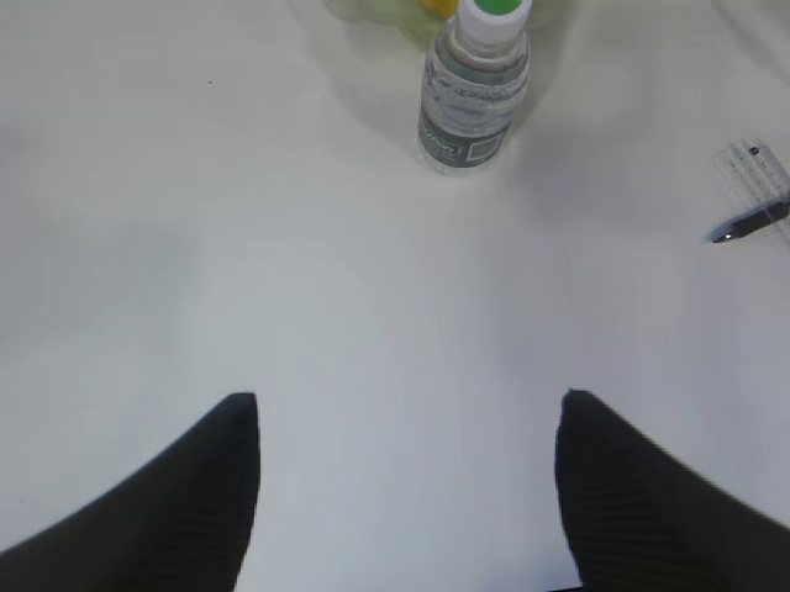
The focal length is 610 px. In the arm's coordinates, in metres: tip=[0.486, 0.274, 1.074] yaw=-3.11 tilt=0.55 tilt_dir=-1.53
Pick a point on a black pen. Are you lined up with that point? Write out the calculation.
Black pen: pixel (772, 212)
Spot straight below the gripper: (403, 401)
Offset right in the picture ≈ 0.259 m
Offset up in the picture ≈ 0.134 m
Picture right, in the arm's axes = (cos(yaw), sin(yaw)) = (cos(-3.11), sin(-3.11)) = (-1.000, -0.032)
Picture up, in the arm's axes = (-sin(yaw), cos(yaw)) = (0.032, -1.000)
Move = offset right × picture right + offset up × picture up = 0.259 × (-1.000, -0.032) + 0.134 × (0.032, -1.000) = (-0.255, -0.142) m
New position = tip + move = (0.486, 0.274) + (-0.255, -0.142) = (0.231, 0.132) m
Length of the move = √((-0.255)² + (-0.142)²) = 0.292 m
Lined up (within 0.02 m)? 0.292 ≥ 0.02, so no
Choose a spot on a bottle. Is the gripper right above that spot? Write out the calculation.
Bottle: pixel (475, 77)
Spot straight below the gripper: (403, 401)
Offset right in the picture ≈ 0.035 m
Offset up in the picture ≈ 0.168 m
Picture right, in the arm's axes = (cos(yaw), sin(yaw)) = (cos(-3.11), sin(-3.11)) = (-1.000, -0.032)
Picture up, in the arm's axes = (-sin(yaw), cos(yaw)) = (0.032, -1.000)
Move = offset right × picture right + offset up × picture up = 0.035 × (-1.000, -0.032) + 0.168 × (0.032, -1.000) = (-0.030, -0.169) m
New position = tip + move = (0.486, 0.274) + (-0.030, -0.169) = (0.456, 0.105) m
Length of the move = √((-0.030)² + (-0.169)²) = 0.172 m
Lined up (within 0.02 m)? 0.172 ≥ 0.02, so no
